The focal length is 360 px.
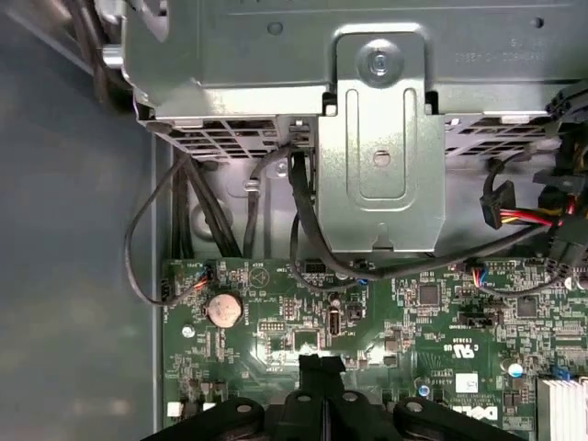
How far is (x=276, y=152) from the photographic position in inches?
7.89

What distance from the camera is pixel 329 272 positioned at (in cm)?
22.0

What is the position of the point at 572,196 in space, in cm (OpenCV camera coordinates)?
(10.6, -1.1, 13.7)

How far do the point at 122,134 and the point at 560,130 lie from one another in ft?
0.689

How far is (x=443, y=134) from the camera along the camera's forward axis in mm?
138

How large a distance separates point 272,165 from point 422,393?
0.163 meters

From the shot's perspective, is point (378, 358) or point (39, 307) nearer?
point (39, 307)

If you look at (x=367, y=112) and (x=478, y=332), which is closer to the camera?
(x=367, y=112)

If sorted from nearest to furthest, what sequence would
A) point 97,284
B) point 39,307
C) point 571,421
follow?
point 39,307, point 97,284, point 571,421

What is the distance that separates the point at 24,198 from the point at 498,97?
173 millimetres

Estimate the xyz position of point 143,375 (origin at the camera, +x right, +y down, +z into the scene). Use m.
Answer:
(-0.085, 0.085, 0.204)

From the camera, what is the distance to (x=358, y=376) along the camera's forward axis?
0.717 feet

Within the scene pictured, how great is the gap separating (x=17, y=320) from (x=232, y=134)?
0.109 meters

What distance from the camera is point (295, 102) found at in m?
0.141

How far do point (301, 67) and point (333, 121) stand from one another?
0.96 inches

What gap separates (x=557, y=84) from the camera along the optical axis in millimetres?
138

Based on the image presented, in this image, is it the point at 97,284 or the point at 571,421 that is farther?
the point at 571,421

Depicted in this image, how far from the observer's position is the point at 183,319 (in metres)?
0.223

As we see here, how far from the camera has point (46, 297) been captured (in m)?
0.126

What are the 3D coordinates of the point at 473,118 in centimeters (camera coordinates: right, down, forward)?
(7.3, -4.3, 14.6)

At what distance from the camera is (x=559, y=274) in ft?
0.442

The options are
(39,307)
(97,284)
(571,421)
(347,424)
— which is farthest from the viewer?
(571,421)

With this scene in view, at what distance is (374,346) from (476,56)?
0.529 feet
